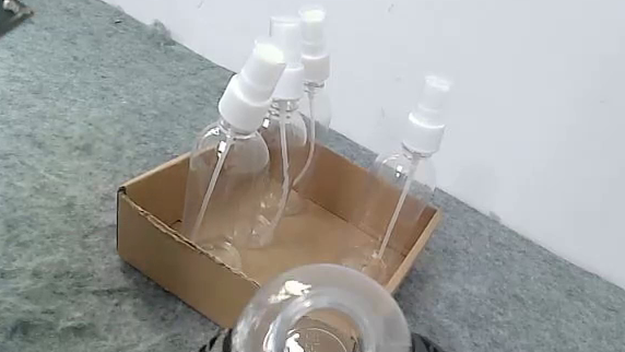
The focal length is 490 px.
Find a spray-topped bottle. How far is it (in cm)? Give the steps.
Location: (401, 180)
Endpoints: (374, 164), (434, 190)
Size in the image = sqrt((434 - 374)^2 + (190 - 164)^2) = 65 px
Physical size: about 4.6 cm
Distance = focal length * physical size / size in the image = 490 * 4.6 / 65 = 34.7 cm
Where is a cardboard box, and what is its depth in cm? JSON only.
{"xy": [316, 235], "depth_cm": 39.9}
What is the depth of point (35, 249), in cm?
30.4
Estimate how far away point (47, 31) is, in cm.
51.3
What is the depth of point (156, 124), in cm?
44.8
